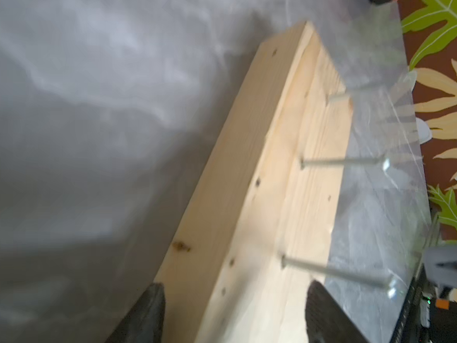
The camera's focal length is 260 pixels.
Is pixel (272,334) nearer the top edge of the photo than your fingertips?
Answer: No
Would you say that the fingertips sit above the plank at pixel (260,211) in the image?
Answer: No
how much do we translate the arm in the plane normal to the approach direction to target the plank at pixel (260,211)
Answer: Right 1.2 cm and up 1.4 cm
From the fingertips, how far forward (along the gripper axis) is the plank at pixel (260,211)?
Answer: ~2.9 cm
